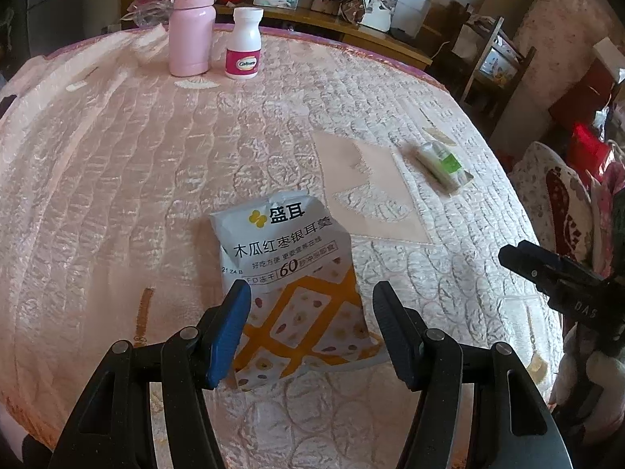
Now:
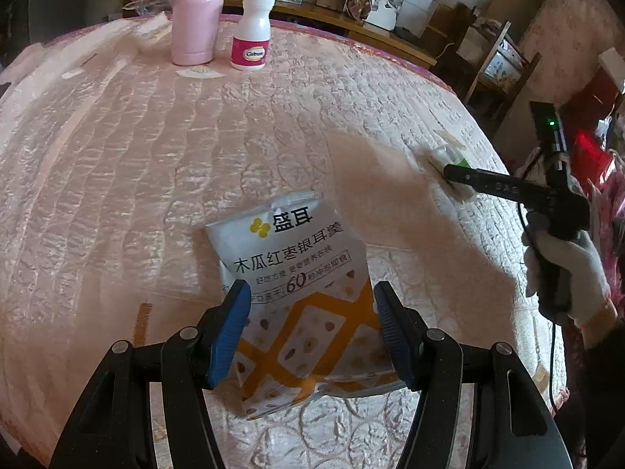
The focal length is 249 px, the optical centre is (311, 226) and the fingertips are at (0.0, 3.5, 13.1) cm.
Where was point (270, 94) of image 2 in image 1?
[261, 101]
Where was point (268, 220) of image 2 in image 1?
[265, 212]
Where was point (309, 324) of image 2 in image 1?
[299, 302]
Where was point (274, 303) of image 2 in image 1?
[268, 285]
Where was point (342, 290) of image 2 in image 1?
[328, 273]
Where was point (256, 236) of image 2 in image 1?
[253, 225]
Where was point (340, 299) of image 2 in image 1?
[327, 281]
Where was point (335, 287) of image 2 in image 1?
[323, 271]
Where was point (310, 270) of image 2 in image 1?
[301, 257]
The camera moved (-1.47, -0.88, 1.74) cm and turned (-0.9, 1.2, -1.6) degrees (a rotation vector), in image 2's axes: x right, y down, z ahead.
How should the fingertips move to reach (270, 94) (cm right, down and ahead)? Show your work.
Same point in image 1: (261, 101)
Lens distortion: too large to triangulate
Estimated depth ~ 25.5 cm
Right of the camera ~ -4.8 cm
Down from the camera ~ -15.2 cm
From the fingertips = (right, down, depth) - fingertips = (-4.8, -15.2, 25.5) - (0.0, 3.5, 13.1) = (-4.8, -18.7, 12.4) cm
Between the fingers? no
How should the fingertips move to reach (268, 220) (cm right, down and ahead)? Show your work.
Same point in image 1: (265, 212)
Lens distortion: small
Corrected for the turn = (265, 212) rotated by (0.9, -1.2, 1.6) degrees = (260, 207)
Parallax in y = 207 - 220 = -13 px
Pixels from centre = 207 - 226 = -19 px
Depth = (focal length * move down - pixels from centre * move ahead) / parallax = (249 * (-0.88) - (-19) * 1.74) / (-13) = (-219.12 - (-33.06)) / (-13) = -186.06 / (-13) = 14.3 cm
Right of the camera = (x - centre x) * depth / focal length = (268 - 311) * 14.3 / 249 = -2.5 cm
Down from the camera = (y - centre y) * depth / focal length = (220 - 226) * 14.3 / 249 = -0.3 cm
From the fingertips = (right, down, depth) - fingertips = (-2.5, -0.3, 14.3) - (0.0, 3.5, 13.1) = (-2.5, -3.8, 1.2) cm
Between the fingers? no
